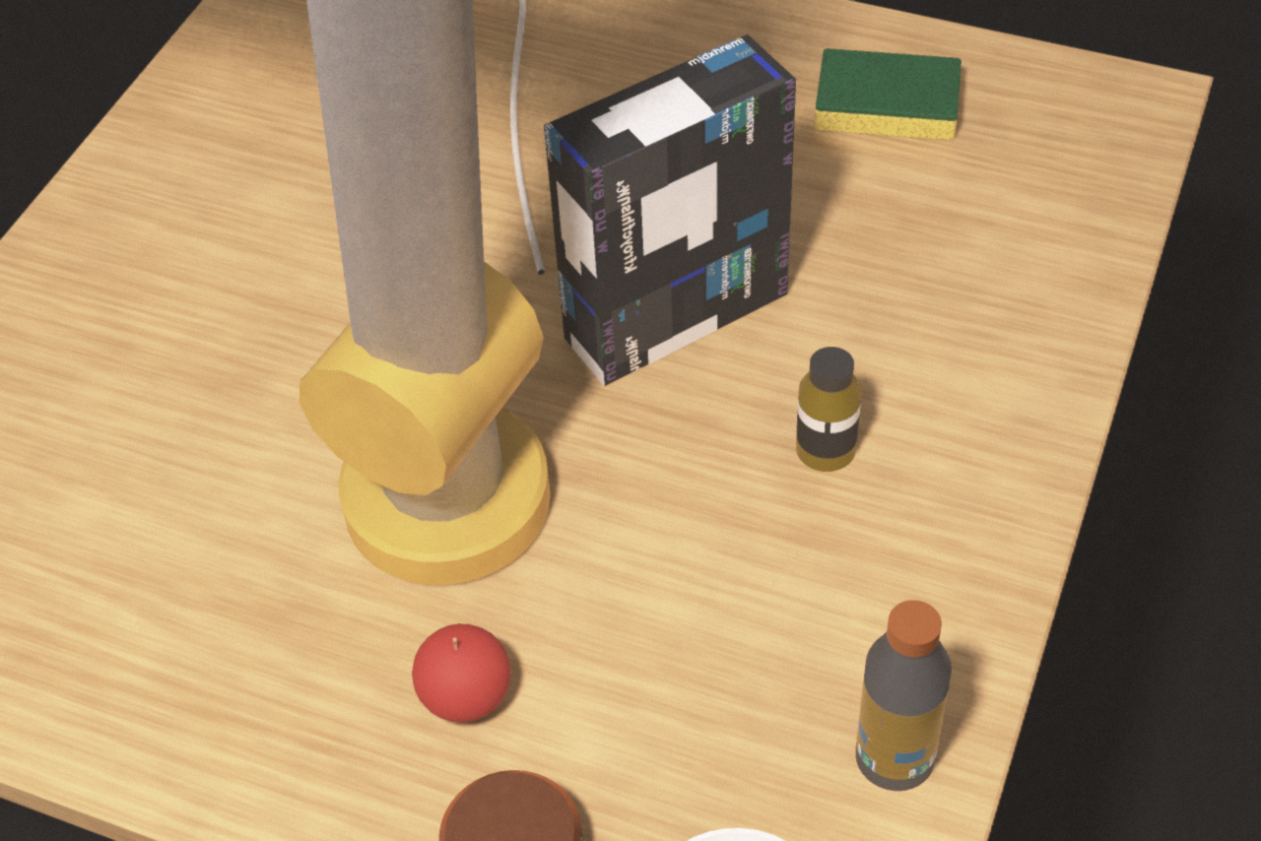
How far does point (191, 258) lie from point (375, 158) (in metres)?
0.526

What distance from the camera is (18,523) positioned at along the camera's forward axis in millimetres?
1299

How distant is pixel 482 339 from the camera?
1145 mm

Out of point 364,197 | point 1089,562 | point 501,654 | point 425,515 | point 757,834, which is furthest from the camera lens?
point 1089,562

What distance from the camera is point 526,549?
126.4 centimetres

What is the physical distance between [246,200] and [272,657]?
44.2 cm

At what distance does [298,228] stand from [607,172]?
0.370m

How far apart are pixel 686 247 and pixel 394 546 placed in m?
0.293

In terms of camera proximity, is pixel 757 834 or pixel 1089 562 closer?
pixel 757 834

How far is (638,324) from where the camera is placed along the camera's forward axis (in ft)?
4.369

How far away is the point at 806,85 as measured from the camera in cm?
156.5

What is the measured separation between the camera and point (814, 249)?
1441 mm

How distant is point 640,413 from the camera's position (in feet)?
4.404

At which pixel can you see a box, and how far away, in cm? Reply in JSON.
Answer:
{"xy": [673, 206], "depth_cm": 126.5}

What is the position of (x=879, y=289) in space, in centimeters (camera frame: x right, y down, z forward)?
(19.0, -10.0, 141.2)

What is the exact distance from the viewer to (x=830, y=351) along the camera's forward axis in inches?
49.28

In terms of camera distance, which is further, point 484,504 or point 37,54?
point 37,54

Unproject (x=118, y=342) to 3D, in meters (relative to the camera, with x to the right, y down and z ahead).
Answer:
(-0.389, -0.059, 1.406)
